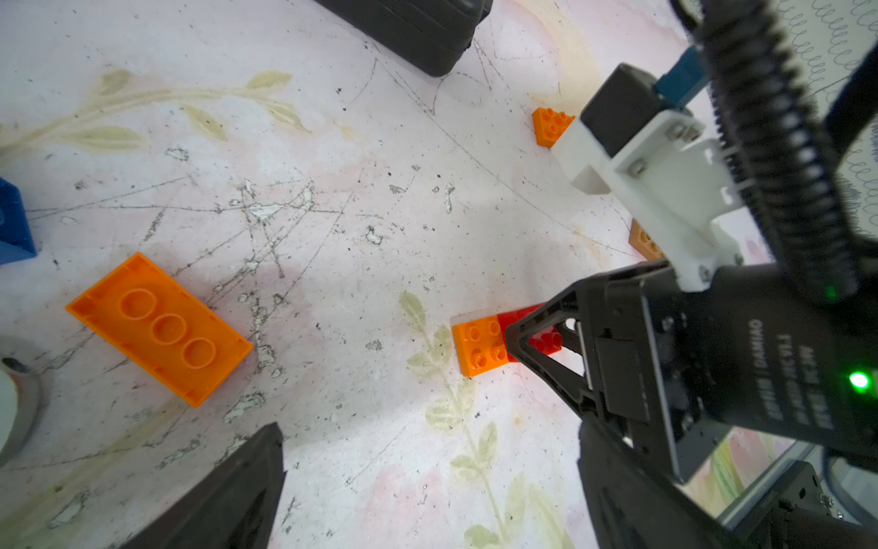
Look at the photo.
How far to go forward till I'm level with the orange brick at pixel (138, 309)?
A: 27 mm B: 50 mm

B

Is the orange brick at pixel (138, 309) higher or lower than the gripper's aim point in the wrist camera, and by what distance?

Up by 12 mm

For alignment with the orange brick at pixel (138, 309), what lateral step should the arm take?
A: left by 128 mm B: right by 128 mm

A

